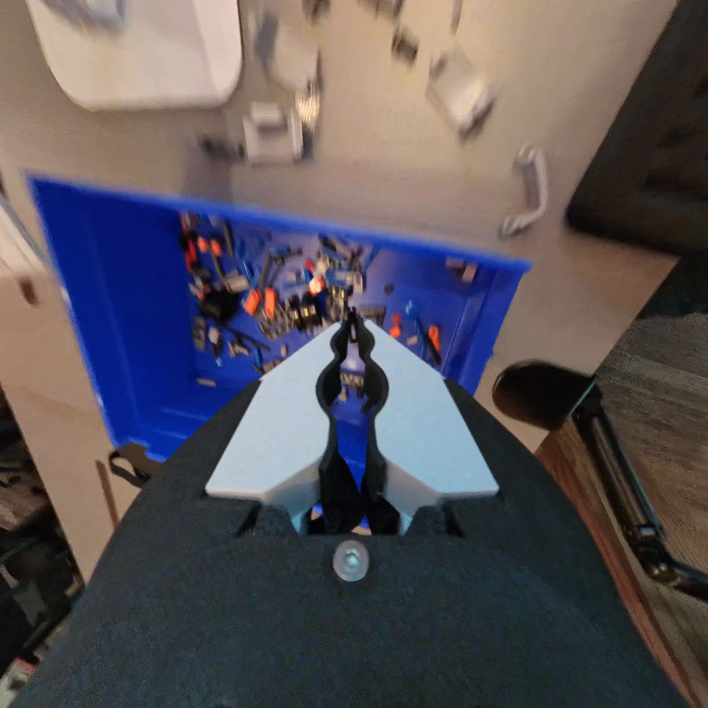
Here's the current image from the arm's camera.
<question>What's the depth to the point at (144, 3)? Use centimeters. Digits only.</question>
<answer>20.2</answer>
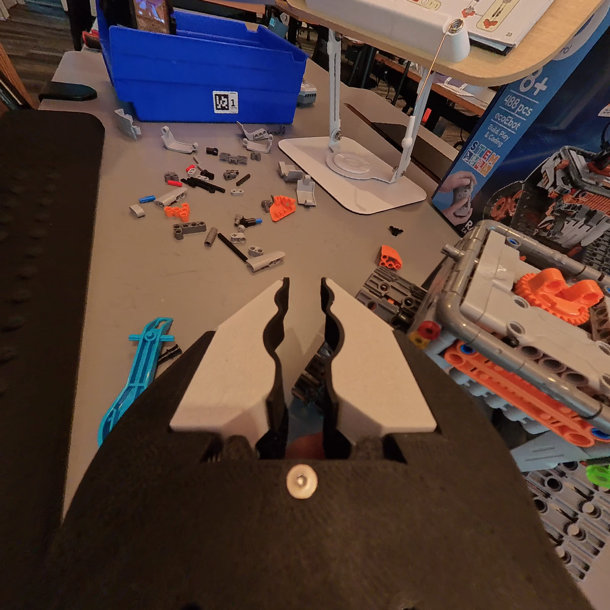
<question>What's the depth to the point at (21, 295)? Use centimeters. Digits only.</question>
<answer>17.0</answer>
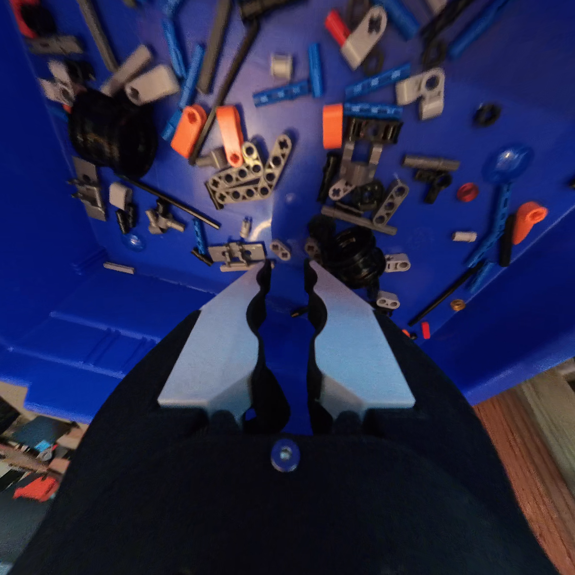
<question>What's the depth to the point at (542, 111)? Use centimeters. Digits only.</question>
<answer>9.5</answer>
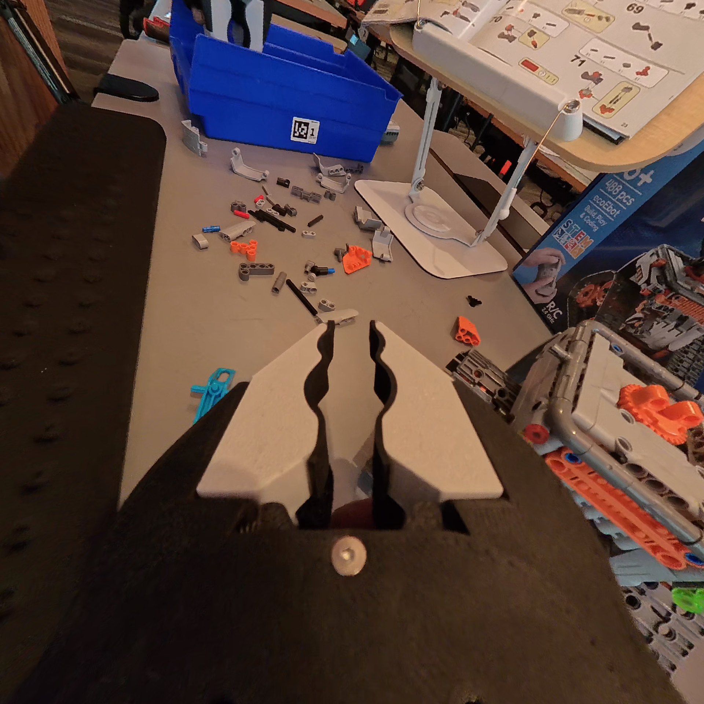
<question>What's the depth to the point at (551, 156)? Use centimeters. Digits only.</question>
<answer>173.0</answer>
